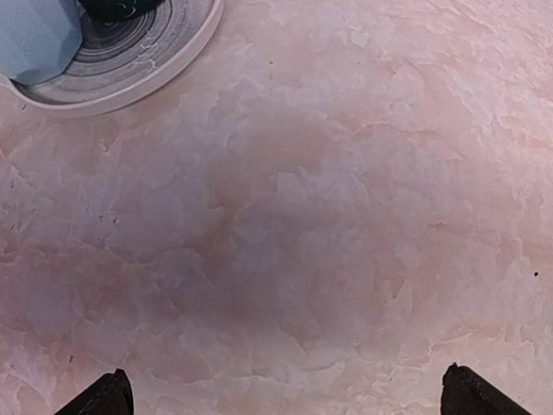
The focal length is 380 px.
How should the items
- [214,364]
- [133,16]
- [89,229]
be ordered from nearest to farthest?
[214,364], [89,229], [133,16]

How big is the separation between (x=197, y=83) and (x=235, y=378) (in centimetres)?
19.0

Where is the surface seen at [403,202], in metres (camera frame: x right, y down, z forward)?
(0.077, -0.003, 0.220)

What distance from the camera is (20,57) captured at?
7.74 inches

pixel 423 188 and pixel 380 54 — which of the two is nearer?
pixel 423 188

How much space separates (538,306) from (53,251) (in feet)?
1.041

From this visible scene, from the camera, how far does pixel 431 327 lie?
19.8cm

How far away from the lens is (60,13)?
198 mm

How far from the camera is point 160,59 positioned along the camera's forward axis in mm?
240

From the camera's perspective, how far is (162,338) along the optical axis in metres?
0.197

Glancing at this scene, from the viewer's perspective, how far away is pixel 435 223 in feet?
0.708

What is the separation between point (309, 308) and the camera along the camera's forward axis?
0.203 meters

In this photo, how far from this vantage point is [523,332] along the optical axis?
0.194 m

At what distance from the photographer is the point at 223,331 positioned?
19.9 cm

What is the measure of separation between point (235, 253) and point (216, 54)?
0.471 ft

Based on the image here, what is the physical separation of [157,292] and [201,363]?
48 millimetres

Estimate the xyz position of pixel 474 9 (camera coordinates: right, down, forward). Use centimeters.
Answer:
(17.8, -17.9, 27.3)

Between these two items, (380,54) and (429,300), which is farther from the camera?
(380,54)

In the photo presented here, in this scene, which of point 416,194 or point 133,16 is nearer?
point 416,194

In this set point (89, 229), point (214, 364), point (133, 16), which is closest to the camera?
point (214, 364)

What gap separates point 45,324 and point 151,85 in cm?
16.6

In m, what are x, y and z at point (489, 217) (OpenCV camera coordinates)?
(0.138, 0.006, 0.217)

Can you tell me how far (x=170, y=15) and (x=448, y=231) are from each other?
9.82 inches
